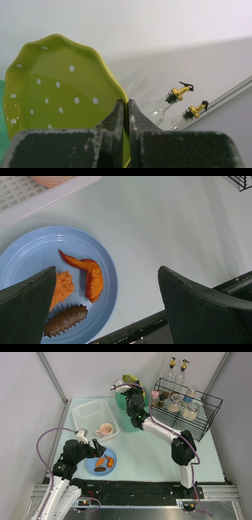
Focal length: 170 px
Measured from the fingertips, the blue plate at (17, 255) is eighteen centimetres away.
